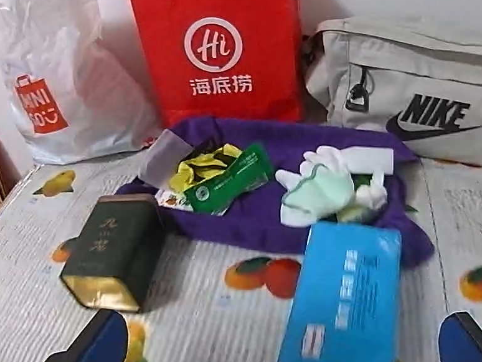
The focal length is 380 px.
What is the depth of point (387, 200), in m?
0.420
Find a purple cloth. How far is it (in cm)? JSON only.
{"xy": [250, 223], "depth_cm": 40.3}
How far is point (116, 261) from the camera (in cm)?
33.9
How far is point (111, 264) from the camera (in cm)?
33.6
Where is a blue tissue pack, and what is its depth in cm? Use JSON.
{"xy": [339, 342], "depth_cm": 26.9}
